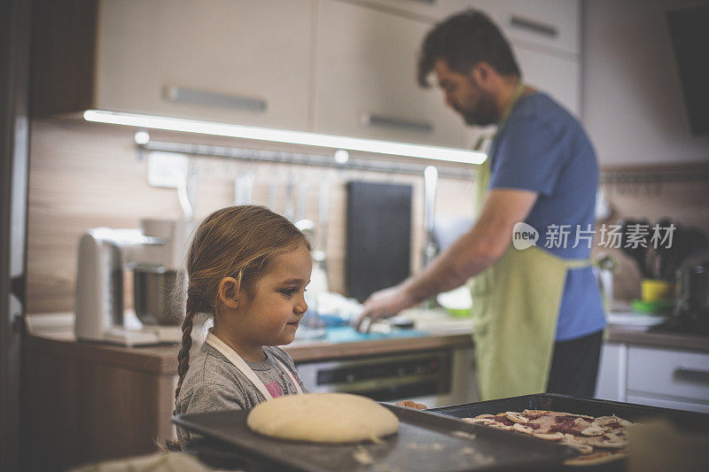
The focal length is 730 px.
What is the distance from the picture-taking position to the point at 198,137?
210cm

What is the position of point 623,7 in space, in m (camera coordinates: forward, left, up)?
(2.75, -1.01, 0.86)

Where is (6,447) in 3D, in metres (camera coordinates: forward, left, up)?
(1.83, 0.87, -0.53)

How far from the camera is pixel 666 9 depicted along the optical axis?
2.67m

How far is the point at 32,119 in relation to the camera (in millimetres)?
1897

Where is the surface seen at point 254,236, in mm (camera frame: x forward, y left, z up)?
(1079, 147, -1)

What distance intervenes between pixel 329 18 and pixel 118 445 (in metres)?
1.24

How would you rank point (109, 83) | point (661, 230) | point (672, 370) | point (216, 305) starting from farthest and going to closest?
point (672, 370), point (109, 83), point (216, 305), point (661, 230)

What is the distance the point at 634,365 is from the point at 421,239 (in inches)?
36.1

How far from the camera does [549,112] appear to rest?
1800 mm

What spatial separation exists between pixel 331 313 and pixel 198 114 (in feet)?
2.44

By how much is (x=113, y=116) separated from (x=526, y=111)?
100 cm

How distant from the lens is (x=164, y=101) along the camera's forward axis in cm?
173

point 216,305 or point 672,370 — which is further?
point 672,370

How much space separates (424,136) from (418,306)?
2.24ft

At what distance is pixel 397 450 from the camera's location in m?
0.63

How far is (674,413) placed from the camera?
792 millimetres

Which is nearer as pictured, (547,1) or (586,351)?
(586,351)

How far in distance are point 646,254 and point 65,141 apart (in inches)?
77.4

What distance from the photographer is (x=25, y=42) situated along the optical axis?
1.89 meters

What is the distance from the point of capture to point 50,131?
193cm

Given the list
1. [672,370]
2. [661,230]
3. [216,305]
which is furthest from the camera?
[672,370]

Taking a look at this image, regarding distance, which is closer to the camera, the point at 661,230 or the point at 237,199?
the point at 661,230
